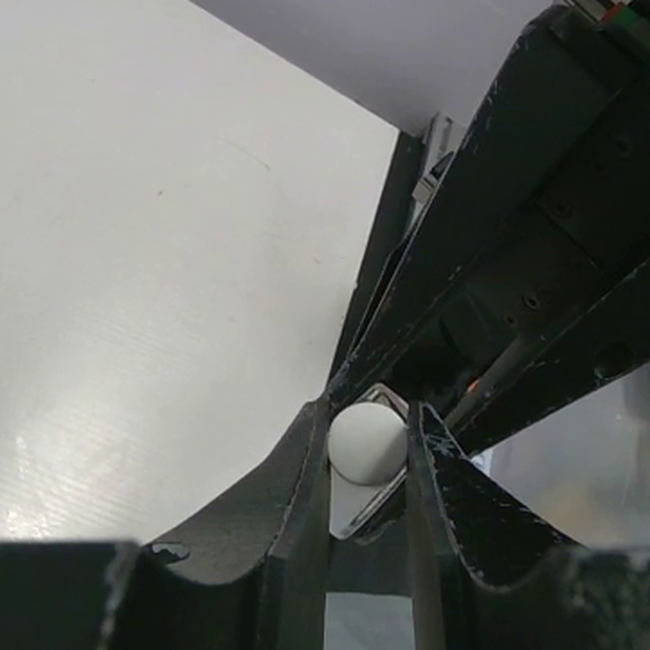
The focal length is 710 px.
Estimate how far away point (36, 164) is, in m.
0.522
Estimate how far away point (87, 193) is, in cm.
53.4
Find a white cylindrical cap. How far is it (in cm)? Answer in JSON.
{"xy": [368, 433], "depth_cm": 13.4}
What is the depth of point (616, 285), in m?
0.149
